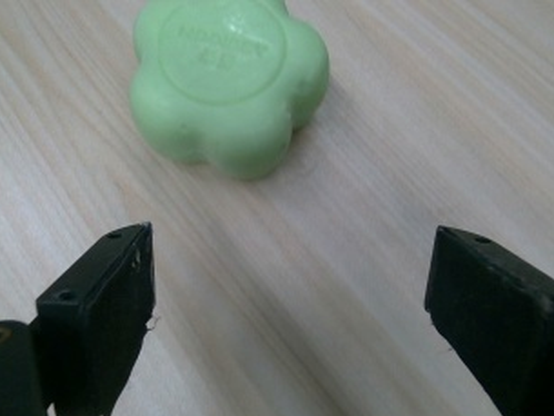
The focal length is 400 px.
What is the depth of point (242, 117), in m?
0.113
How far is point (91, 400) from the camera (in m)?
0.066
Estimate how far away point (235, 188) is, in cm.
14.5
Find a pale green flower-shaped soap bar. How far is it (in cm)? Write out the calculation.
Position in the image: (229, 84)
Endpoints: (131, 89), (326, 89)
Size in pixels = 326 - 131 = 195 px
Physical size ≈ 6.0 cm
Depth = focal length × physical size / size in pixels = 400 × 6.0 / 195 = 12.3 cm
